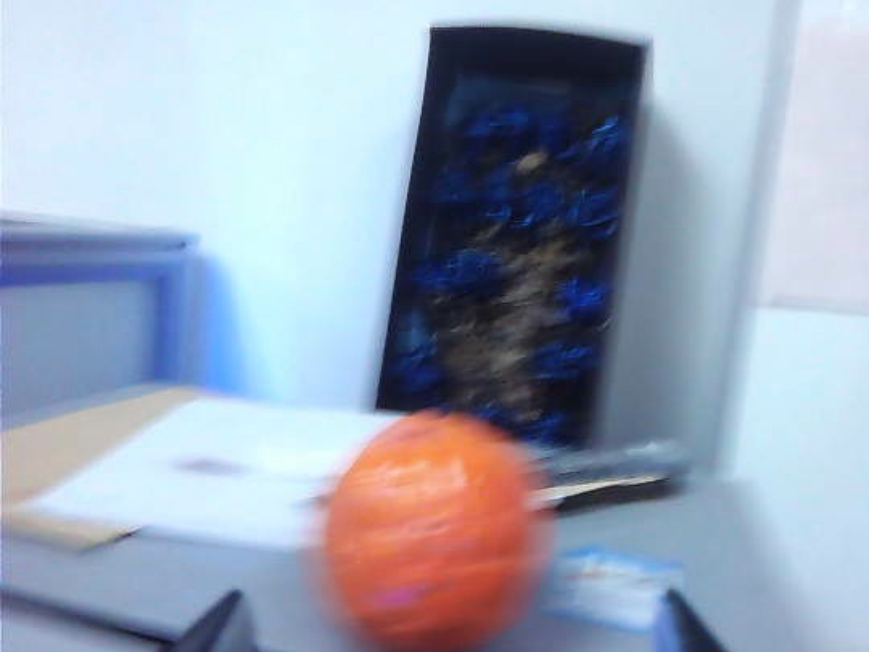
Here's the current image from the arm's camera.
The small round orange-red dimpled orange at column 432, row 533 is to the right of the end effector, true? Answer yes or no.
Answer: No
Measured only along the gripper's pointing direction, how far away from the fingertips is the small round orange-red dimpled orange at column 432, row 533? Answer in a sentence.
Answer: Along the gripper's pointing direction, the small round orange-red dimpled orange at column 432, row 533 lies ahead of the fingertips by 8.9 centimeters.
